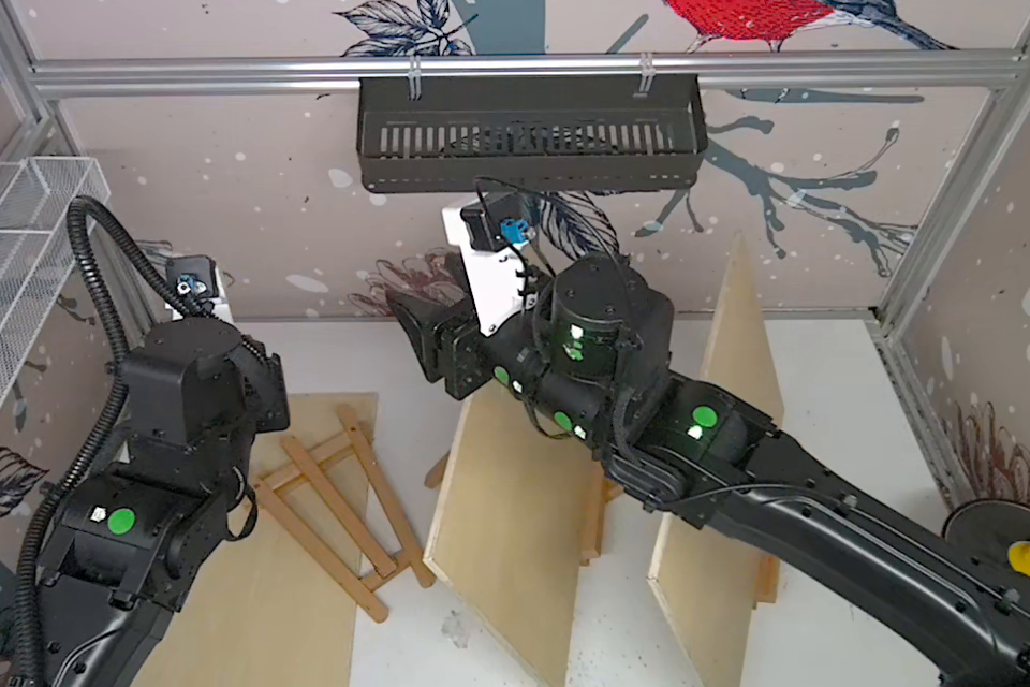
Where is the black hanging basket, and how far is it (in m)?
(410, 140), 0.949 m
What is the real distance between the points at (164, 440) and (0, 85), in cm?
70.4
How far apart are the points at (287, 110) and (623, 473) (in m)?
0.745
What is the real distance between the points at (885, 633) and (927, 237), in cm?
85.8
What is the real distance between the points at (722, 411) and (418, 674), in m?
0.538
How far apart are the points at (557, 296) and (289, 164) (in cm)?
72.3
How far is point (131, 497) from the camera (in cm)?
45.9
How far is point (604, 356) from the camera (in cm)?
45.8
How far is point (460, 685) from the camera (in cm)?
87.6
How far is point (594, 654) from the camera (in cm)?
89.3
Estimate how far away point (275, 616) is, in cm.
92.4
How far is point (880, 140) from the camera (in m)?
1.043
